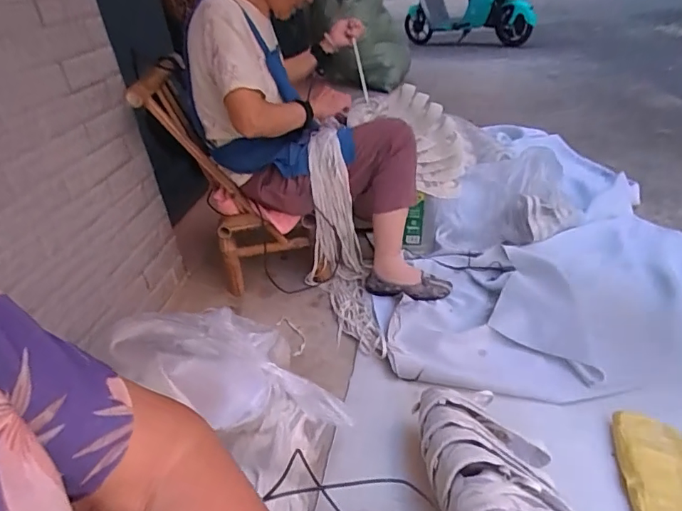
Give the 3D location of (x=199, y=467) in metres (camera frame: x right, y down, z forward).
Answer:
(-0.082, 0.124, 0.286)

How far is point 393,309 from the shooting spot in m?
1.246

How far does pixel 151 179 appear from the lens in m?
1.362

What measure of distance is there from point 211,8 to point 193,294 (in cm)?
79.8

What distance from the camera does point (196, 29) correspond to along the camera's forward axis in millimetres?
1145

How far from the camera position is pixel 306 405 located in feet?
2.941

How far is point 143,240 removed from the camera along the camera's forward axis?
1285mm

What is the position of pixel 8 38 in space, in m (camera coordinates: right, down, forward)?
(-0.586, -0.383, 0.867)

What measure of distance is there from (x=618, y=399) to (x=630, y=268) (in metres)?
0.503

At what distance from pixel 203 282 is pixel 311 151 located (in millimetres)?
544

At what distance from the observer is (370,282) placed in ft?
4.378

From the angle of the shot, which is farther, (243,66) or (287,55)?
(287,55)

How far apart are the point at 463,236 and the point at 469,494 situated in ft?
3.028

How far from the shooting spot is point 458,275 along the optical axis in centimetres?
135.5

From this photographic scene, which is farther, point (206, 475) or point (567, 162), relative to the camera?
point (567, 162)

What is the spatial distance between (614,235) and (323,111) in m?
0.913

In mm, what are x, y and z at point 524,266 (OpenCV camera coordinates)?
(482, 29, 1292)

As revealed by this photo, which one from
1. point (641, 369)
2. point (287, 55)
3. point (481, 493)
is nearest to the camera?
point (481, 493)

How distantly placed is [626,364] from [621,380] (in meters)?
0.047

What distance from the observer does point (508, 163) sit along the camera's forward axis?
150.9 centimetres

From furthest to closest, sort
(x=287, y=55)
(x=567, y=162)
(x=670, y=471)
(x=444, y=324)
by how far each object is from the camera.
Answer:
(x=567, y=162)
(x=287, y=55)
(x=444, y=324)
(x=670, y=471)

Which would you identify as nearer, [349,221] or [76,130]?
[76,130]

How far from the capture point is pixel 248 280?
1.439 m
